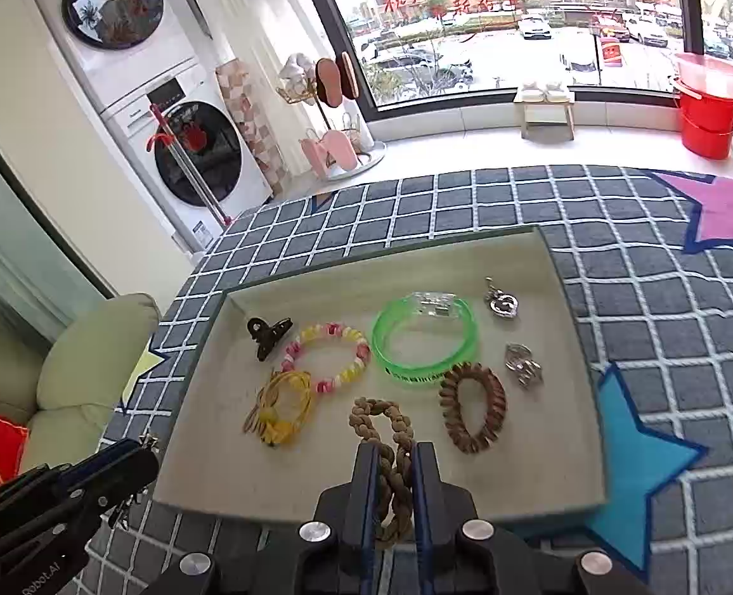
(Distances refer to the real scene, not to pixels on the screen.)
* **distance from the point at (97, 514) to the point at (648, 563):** 272 mm
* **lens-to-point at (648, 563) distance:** 122 mm
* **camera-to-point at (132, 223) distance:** 977 mm
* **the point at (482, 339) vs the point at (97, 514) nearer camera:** the point at (97, 514)
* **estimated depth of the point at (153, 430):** 316 mm
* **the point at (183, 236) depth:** 1474 mm
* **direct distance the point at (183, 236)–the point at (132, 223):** 503 mm
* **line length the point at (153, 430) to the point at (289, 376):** 163 mm
